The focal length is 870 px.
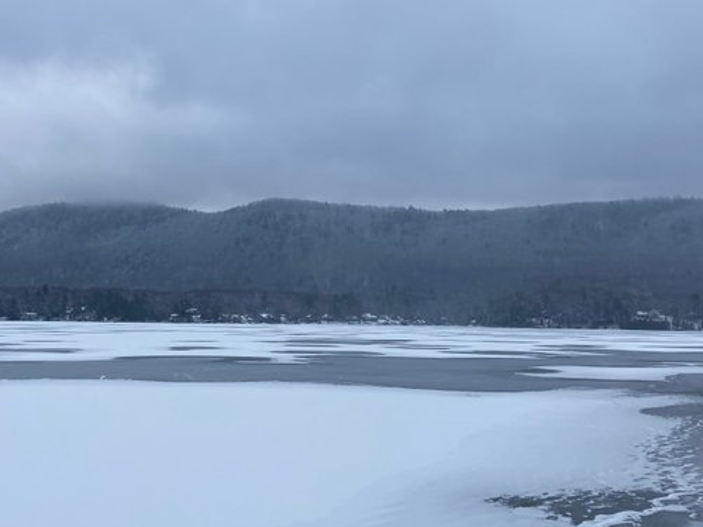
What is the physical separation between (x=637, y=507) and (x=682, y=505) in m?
0.53

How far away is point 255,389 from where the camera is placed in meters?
21.5

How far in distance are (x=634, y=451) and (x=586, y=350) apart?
130 feet

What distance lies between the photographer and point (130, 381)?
23.5 meters

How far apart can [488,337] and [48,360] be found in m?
50.2

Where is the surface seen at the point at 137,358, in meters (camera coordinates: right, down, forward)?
(-8.79, 3.91, 35.31)

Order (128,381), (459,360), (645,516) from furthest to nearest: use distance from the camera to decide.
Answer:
(459,360)
(128,381)
(645,516)

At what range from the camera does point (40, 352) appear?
38638mm

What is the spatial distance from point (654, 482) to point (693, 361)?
3160 cm

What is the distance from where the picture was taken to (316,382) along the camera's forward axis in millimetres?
24285

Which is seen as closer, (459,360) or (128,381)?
(128,381)

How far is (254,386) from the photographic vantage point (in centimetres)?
2237

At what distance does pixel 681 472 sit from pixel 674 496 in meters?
1.64

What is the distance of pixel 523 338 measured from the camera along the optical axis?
7367 cm

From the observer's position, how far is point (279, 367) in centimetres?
3135

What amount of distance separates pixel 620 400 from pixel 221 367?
1441 cm

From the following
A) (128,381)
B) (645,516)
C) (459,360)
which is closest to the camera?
(645,516)

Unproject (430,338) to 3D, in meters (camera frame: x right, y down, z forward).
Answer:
(6.36, 6.14, 71.32)

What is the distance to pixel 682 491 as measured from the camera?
10922 mm

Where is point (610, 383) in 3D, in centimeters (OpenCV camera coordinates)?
(770, 361, 2655)

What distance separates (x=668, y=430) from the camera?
16233mm
